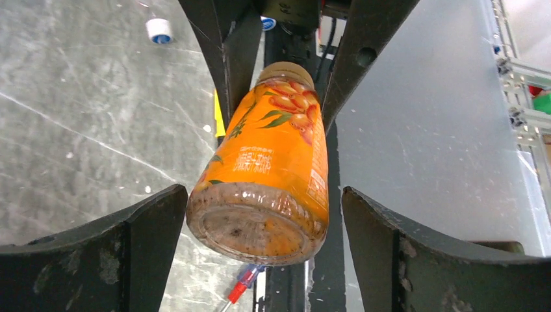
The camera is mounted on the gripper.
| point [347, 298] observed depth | 14.1 inches. |
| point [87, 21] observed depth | 14.6 inches. |
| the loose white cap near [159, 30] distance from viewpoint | 14.4 inches. |
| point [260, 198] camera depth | 3.9 inches. |
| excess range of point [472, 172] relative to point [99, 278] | 16.0 inches. |
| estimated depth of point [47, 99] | 13.0 inches. |
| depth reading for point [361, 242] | 4.5 inches. |
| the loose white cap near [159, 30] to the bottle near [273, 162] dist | 13.5 inches. |
